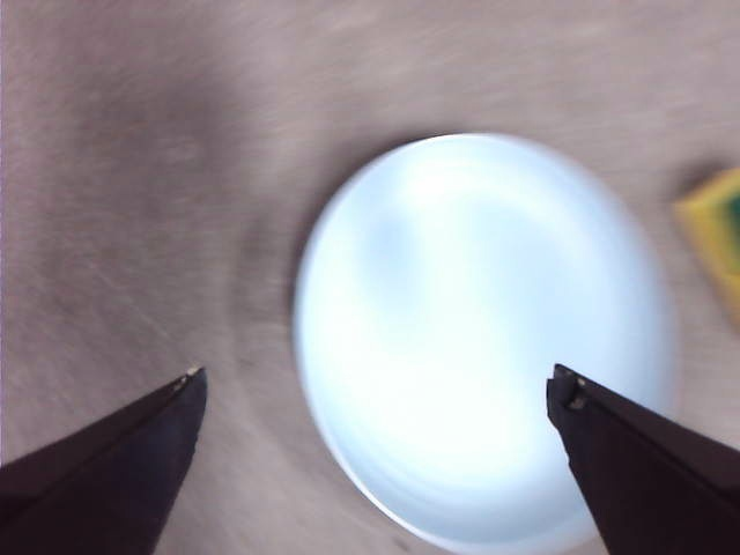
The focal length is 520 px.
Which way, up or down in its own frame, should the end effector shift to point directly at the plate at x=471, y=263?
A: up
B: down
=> B
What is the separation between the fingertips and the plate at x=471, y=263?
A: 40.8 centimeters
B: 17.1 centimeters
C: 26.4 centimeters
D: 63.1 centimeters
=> B
